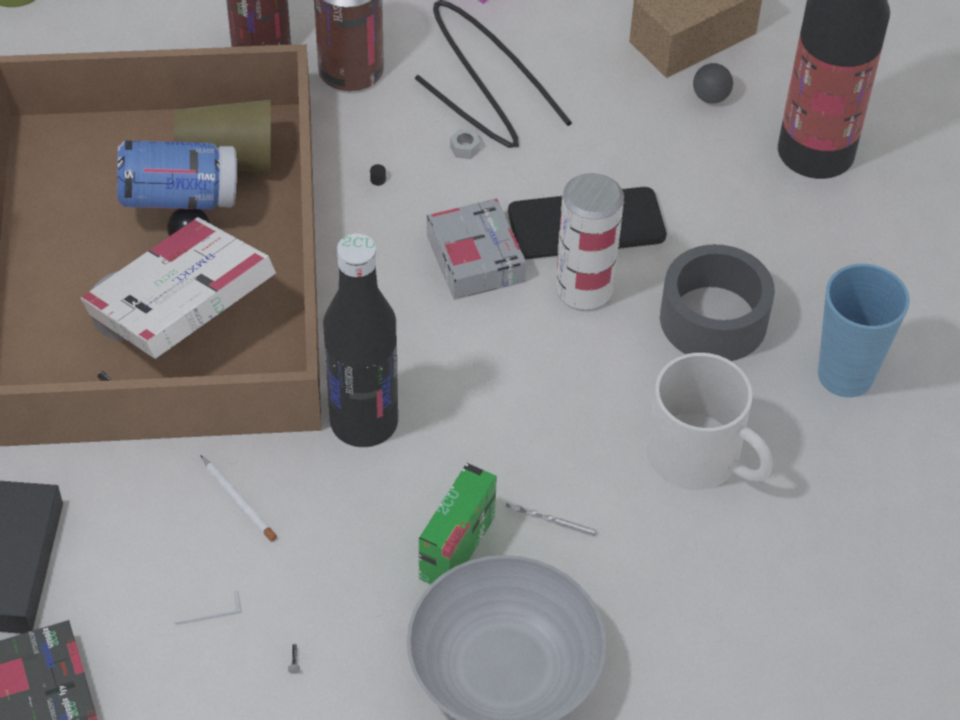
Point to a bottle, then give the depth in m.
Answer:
(360, 350), 1.625 m

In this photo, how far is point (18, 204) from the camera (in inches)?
74.42

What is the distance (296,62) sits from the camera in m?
1.930

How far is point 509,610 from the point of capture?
1632mm

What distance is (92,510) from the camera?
1.691 m

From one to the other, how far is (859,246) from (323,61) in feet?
1.800

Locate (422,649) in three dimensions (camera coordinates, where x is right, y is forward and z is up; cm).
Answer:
(-4.6, 159.0, -22.9)

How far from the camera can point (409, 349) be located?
1.800 m

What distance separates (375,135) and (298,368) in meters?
0.293

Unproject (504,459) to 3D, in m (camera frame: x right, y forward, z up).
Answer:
(0.021, 1.731, -0.086)

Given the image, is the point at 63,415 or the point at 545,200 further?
the point at 545,200

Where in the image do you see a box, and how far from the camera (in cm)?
[475, 248], 183.4 cm

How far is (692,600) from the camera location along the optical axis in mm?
1650

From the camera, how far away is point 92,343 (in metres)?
1.793

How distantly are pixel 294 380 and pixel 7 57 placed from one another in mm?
477

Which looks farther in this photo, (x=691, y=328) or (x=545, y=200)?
(x=545, y=200)

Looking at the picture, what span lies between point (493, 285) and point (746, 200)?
0.879ft

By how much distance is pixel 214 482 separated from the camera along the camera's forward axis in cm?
171.0
